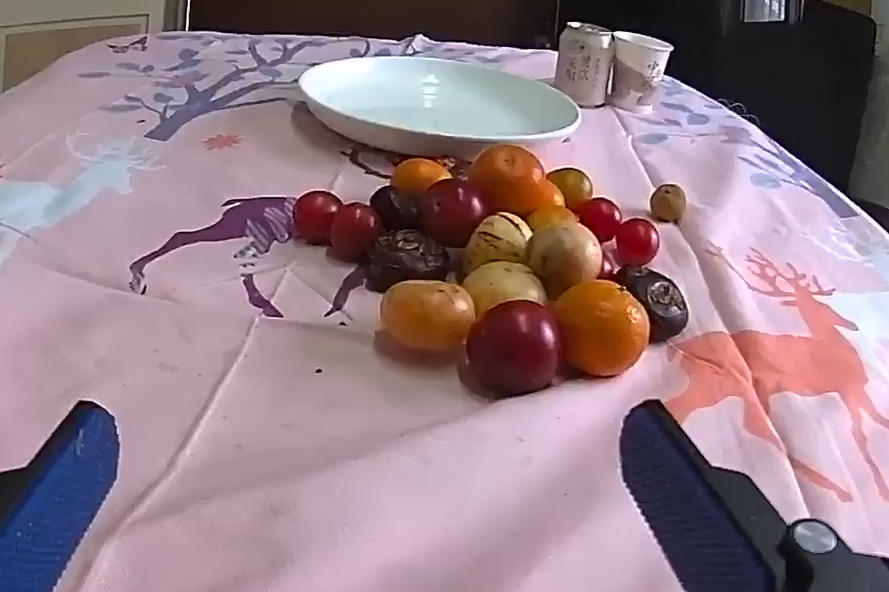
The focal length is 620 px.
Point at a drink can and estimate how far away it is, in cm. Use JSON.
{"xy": [584, 46], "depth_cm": 62.9}
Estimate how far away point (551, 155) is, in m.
0.510
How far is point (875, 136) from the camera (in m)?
1.299
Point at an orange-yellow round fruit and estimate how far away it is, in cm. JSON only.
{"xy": [601, 320], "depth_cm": 25.2}
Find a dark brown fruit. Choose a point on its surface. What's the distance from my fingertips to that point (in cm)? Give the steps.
Where the fingertips would meet: pixel (366, 397), depth ≈ 13.1 cm
Dark brown fruit: pixel (402, 258), depth ≈ 31.7 cm
Forward = object depth - fingertip depth = 31.7 - 13.1 = 18.6 cm
Right of the fingertips ≈ 1.8 cm
Down from the fingertips ≈ -2.4 cm
Total distance = √(forward² + right² + down²) = √(18.6² + 1.8² + (-2.4)²) = 18.8 cm
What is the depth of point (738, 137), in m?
0.563
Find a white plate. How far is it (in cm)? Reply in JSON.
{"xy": [396, 104], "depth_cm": 58.6}
